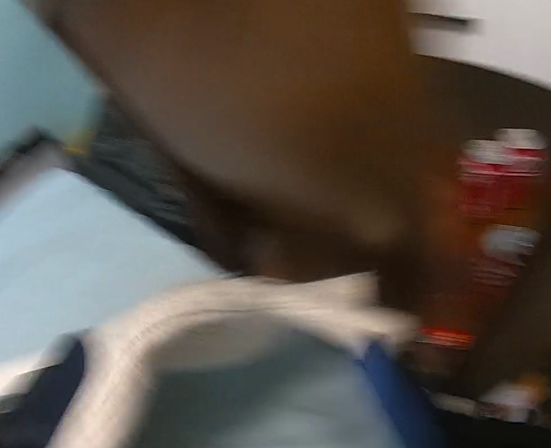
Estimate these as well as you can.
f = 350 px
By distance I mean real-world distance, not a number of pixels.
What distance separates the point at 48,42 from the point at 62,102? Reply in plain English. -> Roughly 1.1 feet.
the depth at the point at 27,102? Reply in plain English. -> About 4.0 feet from the camera.
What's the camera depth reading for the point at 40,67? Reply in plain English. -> Roughly 4.0 feet.
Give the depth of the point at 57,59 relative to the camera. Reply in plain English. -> The camera is 4.2 feet from the point at 57,59.
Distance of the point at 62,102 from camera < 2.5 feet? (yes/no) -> No.
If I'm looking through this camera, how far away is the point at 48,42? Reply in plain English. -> Estimated at 4.0 feet.
